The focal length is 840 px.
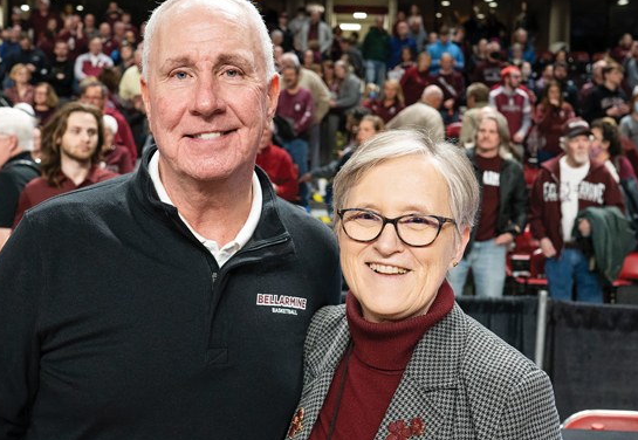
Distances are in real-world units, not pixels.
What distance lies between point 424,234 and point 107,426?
684 millimetres

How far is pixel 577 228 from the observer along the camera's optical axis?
626 centimetres

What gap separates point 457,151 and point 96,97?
6552 mm

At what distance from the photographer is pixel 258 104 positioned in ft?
5.50

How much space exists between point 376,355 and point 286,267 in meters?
0.28

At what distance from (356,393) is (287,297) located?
0.24m

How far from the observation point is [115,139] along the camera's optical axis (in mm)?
7210

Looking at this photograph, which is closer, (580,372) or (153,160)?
(153,160)

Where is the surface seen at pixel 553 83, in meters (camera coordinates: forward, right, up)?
(9.84, 2.77, 1.61)

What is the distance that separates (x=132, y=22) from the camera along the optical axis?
19.9 metres

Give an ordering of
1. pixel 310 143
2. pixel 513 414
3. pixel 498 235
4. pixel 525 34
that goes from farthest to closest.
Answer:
pixel 525 34 → pixel 310 143 → pixel 498 235 → pixel 513 414

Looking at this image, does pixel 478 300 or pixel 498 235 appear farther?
pixel 498 235

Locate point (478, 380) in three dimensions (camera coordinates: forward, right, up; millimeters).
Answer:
(1521, 287, -290)

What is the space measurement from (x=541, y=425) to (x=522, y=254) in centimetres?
643

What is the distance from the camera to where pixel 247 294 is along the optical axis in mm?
1667

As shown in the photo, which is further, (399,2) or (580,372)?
(399,2)

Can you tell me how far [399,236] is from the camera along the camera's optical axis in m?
1.60

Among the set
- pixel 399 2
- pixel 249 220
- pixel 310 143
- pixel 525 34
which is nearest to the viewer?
pixel 249 220

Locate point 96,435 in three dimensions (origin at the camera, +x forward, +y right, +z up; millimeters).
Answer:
(1571, -406, -394)

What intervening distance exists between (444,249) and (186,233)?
1.63ft

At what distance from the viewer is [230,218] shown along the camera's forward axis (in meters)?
1.72

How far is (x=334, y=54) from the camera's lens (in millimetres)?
14452

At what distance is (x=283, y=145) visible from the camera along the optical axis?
366 inches
